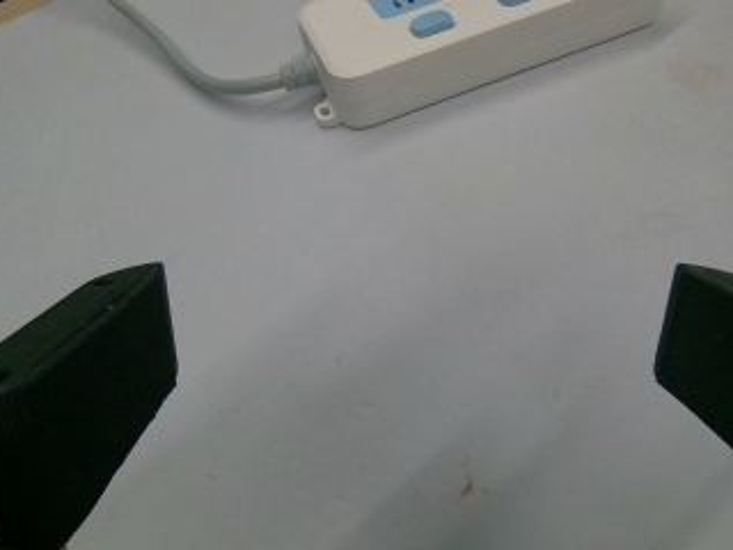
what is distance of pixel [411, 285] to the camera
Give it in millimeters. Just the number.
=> 179
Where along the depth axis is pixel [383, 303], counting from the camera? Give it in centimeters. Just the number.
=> 18
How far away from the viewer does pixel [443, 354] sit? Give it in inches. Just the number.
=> 6
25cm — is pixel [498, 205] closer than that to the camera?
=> Yes.
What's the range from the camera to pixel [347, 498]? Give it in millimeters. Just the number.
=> 144
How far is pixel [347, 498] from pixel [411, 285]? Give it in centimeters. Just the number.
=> 7
